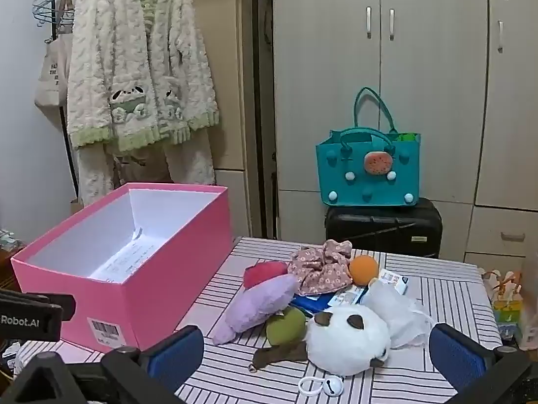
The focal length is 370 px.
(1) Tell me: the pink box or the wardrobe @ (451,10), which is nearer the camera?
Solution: The pink box
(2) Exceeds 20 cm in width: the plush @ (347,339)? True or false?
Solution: False
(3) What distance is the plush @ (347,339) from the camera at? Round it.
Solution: 35 cm
